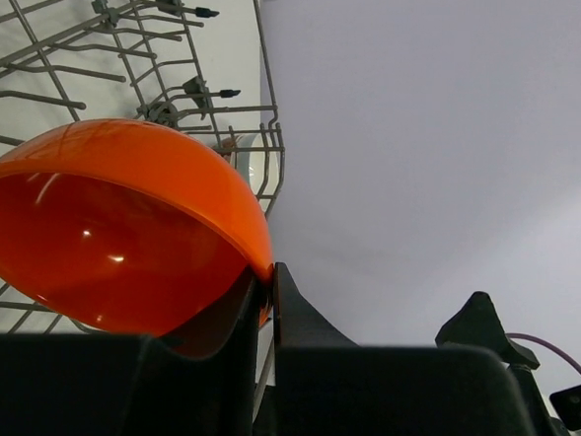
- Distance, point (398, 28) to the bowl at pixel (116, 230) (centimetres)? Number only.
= 76
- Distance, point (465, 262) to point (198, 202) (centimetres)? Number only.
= 77
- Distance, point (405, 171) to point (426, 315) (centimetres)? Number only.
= 30
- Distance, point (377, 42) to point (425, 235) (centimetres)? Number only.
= 40
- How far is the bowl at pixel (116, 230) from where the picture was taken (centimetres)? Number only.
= 18
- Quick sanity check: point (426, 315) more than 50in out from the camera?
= No
